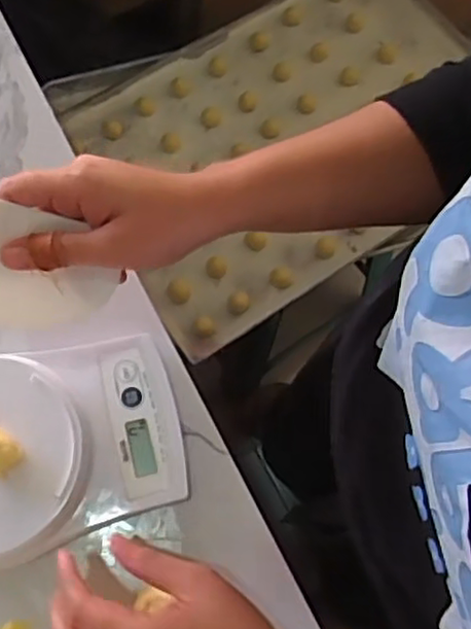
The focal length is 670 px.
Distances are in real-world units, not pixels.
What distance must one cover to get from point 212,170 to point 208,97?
589 millimetres

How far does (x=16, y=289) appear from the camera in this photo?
0.37m

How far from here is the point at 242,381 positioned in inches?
49.19

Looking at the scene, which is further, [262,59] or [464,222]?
[262,59]

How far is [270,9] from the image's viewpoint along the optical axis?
975 mm

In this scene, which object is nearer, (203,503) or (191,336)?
(203,503)

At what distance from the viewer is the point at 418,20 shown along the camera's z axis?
38.51 inches

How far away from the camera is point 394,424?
1.211 ft

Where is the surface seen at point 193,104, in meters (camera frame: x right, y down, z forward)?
(-0.059, -0.294, 0.934)

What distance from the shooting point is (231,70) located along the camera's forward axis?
948 mm

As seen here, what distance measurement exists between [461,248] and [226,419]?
1.03 m

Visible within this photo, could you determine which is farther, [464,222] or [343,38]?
[343,38]

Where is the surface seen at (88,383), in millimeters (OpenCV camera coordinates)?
(-104, 49, 471)

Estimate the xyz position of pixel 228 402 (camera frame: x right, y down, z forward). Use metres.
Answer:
(-0.013, 0.163, 1.254)

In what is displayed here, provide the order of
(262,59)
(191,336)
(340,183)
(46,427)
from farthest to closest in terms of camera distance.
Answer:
1. (262,59)
2. (191,336)
3. (46,427)
4. (340,183)

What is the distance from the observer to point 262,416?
1259 mm

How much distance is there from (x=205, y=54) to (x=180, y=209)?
2.194 ft

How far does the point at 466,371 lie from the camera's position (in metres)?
0.25

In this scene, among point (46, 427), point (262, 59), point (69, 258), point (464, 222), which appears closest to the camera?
point (464, 222)

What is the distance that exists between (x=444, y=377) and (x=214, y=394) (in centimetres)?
101.2

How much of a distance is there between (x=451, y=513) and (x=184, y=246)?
199mm

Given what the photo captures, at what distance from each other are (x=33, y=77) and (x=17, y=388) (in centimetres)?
28.5

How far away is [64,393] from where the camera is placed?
1.466ft
